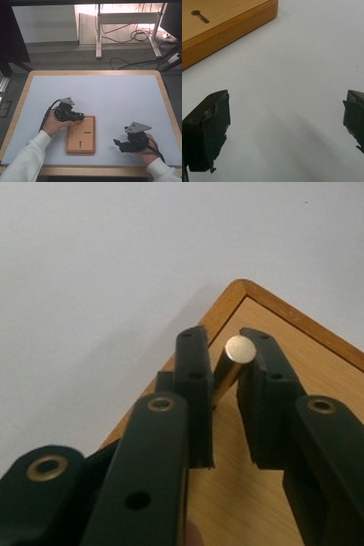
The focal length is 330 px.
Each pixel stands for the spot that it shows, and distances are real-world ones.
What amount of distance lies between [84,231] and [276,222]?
11.3 cm

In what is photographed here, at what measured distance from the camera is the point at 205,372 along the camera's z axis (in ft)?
0.262

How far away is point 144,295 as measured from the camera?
15.4 cm

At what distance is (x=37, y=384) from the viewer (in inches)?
4.97

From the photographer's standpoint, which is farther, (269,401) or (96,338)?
(96,338)

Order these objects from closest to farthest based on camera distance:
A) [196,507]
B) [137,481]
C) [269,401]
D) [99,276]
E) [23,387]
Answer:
[137,481]
[269,401]
[196,507]
[23,387]
[99,276]

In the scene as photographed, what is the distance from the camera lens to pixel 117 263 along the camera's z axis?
0.159m

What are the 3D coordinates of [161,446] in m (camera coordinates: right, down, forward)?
(-0.004, 0.015, 0.061)

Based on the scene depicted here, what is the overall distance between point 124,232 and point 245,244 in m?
0.066

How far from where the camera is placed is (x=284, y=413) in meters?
0.078

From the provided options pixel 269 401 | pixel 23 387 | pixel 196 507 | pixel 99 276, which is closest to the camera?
pixel 269 401

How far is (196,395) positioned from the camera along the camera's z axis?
0.077 m

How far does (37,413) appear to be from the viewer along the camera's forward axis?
121 mm

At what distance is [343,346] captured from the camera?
0.138 meters

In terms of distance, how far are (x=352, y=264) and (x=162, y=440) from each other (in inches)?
7.30

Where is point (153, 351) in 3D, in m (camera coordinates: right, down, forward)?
(-0.012, -0.006, 0.143)

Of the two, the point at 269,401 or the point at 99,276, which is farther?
the point at 99,276

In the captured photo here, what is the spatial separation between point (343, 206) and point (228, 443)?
198mm

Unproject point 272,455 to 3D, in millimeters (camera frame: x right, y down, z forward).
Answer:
(23, 23, 82)

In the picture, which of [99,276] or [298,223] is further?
[298,223]

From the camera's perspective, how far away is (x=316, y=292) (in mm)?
177

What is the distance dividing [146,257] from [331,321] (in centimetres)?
10.1
